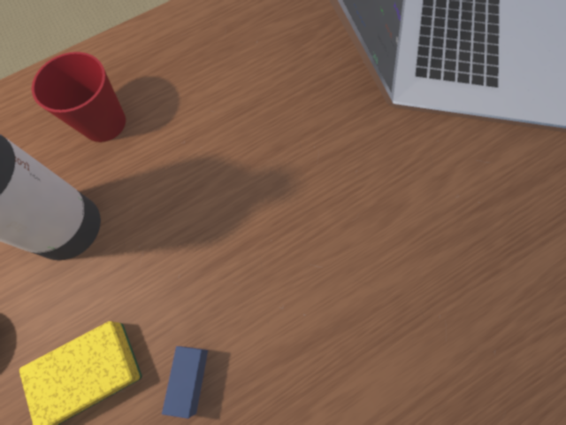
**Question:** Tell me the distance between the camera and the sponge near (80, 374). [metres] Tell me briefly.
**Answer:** Estimated at 0.390 meters.

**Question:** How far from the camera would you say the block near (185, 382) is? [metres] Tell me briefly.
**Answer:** The camera is 0.382 meters from the block near (185, 382).

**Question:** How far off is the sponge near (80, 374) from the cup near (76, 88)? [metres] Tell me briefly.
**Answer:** They're about 0.356 meters apart.

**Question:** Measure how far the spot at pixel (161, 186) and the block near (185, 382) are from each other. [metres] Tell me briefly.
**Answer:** They're about 0.242 meters apart.

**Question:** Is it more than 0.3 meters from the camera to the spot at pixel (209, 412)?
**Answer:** yes

